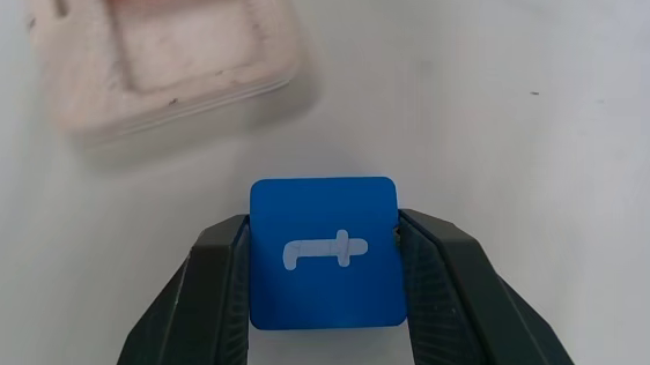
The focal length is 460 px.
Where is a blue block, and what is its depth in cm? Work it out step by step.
Location: (326, 268)
Endpoints: (325, 179), (328, 327)
Span in pixels = √((328 - 325)² + (327 - 179)²) = 148 px
Physical span ≈ 3.0 cm
Distance from the camera = focal length · physical span / span in pixels = 460 · 3.0 / 148 = 9.3 cm
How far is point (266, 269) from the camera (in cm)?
9.2
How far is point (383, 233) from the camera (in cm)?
9.4
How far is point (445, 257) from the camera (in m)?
0.073
